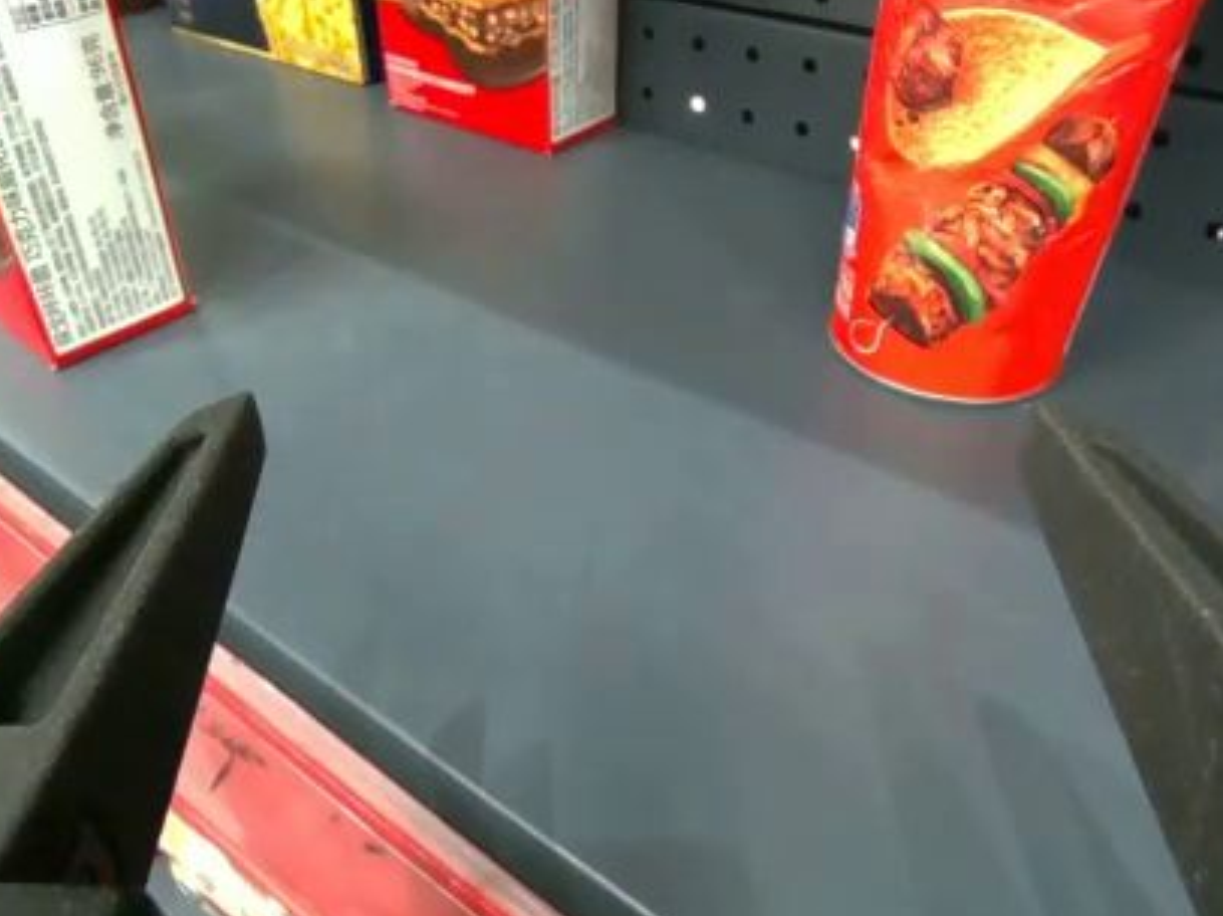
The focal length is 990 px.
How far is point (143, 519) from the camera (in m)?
0.102
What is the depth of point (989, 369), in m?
0.296
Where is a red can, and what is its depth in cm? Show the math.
Location: (989, 164)
Endpoints: (862, 115), (1137, 170)
Apparent size = sqrt((1137 - 862)**2 + (170 - 115)**2) = 280 px
Actual size ~ 7.4 cm
Depth = focal length * actual size / apparent size = 990 * 7.4 / 280 = 26.2 cm
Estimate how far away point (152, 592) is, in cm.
9.2
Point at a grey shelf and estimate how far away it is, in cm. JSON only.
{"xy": [613, 613], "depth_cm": 24.3}
